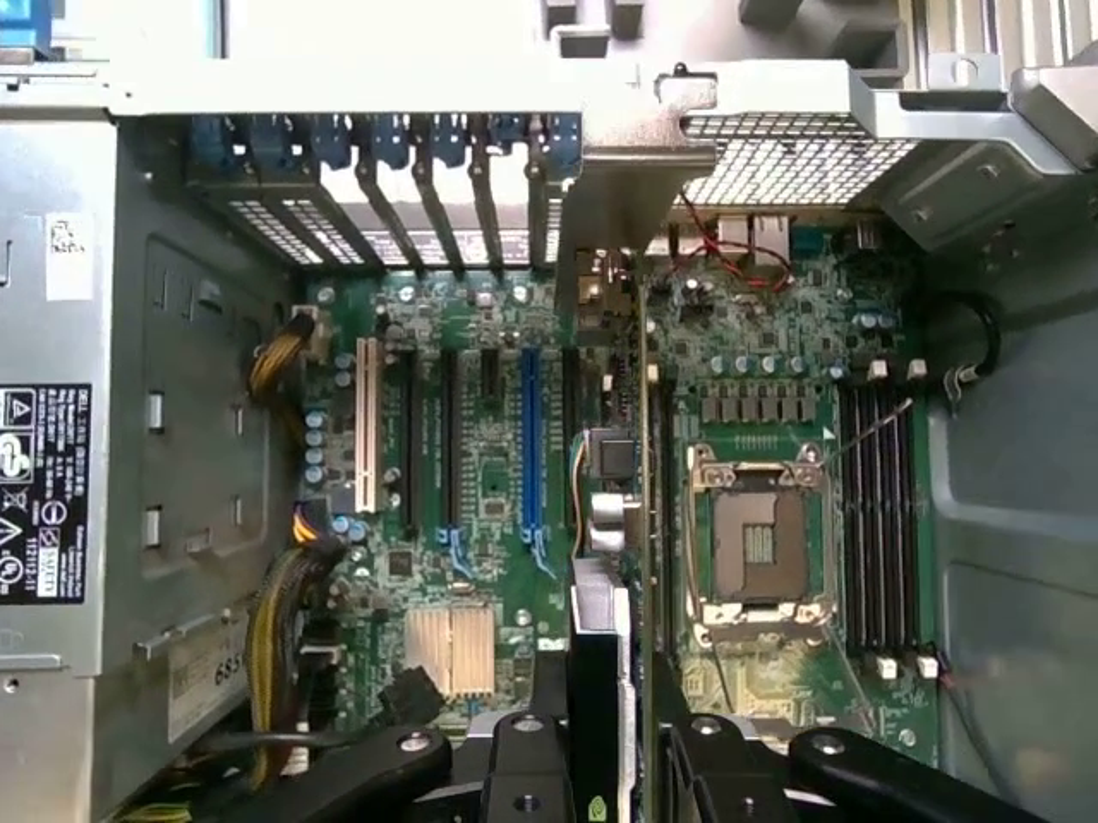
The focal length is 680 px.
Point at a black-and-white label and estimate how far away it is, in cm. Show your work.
Position in the image: (42, 489)
Edge pixels: (46, 383), (46, 604)
Size in pixels = 604 - 383 = 221 px
Physical size ≈ 6.4 cm
Depth = focal length · physical size / size in pixels = 680 · 6.4 / 221 = 19.7 cm
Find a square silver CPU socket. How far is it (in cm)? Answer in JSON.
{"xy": [757, 547], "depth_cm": 34.4}
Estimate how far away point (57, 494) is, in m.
0.195
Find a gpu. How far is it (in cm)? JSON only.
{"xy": [596, 679], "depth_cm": 12.4}
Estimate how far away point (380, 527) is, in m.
0.341
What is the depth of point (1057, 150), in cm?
21.9
